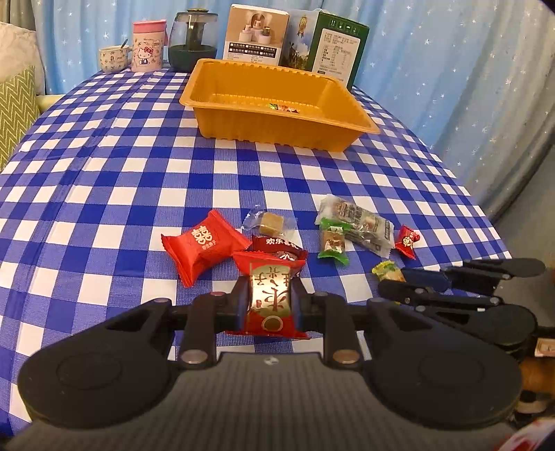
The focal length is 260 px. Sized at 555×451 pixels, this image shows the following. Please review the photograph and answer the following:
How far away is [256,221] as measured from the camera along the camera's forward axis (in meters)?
0.239

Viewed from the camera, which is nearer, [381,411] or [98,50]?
[381,411]

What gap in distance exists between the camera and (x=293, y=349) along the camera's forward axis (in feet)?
0.563

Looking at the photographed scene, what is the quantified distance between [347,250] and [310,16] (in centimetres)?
48.6

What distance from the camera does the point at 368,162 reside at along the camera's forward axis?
381 mm

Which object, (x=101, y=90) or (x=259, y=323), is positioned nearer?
(x=259, y=323)

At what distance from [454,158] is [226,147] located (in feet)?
3.405

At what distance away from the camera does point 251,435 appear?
0.036 m

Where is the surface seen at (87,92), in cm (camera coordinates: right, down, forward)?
(-39.3, -27.3, 40.3)

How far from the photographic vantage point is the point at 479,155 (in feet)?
2.714

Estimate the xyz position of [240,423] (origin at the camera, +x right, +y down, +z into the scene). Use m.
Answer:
(-0.006, 0.040, 0.039)

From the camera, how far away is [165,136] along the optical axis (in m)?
0.326

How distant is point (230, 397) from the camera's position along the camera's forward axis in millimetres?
46

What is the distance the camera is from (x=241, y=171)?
0.301m

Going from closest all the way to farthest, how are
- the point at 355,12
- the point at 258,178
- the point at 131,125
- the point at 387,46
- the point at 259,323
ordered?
the point at 259,323
the point at 258,178
the point at 131,125
the point at 355,12
the point at 387,46

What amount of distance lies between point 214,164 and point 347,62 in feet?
1.329

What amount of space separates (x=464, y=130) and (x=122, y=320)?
1.192 m

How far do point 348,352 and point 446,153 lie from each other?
1.169m

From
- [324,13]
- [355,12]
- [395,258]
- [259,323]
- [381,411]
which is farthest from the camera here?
[355,12]

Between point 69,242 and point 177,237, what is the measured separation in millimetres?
116

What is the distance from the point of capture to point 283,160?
334 millimetres

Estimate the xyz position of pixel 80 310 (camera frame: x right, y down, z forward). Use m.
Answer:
(-0.147, 0.070, 0.152)
